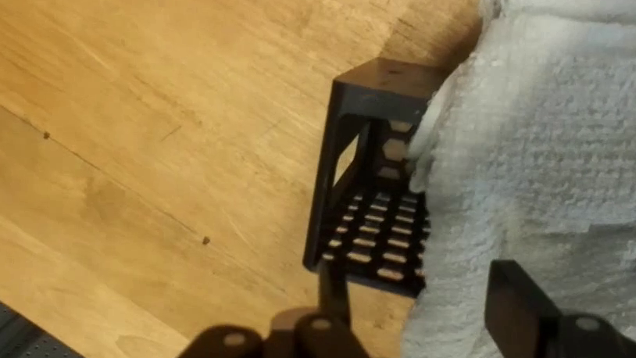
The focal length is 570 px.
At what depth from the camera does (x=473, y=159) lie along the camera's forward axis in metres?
0.192

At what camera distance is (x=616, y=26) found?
7.18 inches

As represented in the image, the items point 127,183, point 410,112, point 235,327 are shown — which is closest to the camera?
point 235,327

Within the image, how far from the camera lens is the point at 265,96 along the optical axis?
362mm

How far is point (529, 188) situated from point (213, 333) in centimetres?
12.3

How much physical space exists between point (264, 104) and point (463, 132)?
0.193m

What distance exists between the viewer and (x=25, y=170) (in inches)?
16.44

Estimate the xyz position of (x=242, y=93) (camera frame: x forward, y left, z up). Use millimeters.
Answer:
(365, 47, 54)

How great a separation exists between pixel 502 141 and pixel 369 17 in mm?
168

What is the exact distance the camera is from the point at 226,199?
1.267 feet

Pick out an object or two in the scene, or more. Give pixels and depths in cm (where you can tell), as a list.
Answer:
- black box [371,102]: 21.0 cm
- white towel [594,134]

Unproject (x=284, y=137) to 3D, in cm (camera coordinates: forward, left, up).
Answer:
(36.6, 2.1, 2.6)

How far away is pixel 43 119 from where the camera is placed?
1.322 feet

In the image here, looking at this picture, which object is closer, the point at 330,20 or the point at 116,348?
the point at 330,20

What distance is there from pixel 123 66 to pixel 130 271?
0.148m

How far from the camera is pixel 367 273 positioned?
0.223m

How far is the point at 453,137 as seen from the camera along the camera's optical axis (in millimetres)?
192

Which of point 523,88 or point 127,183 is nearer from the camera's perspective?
point 523,88
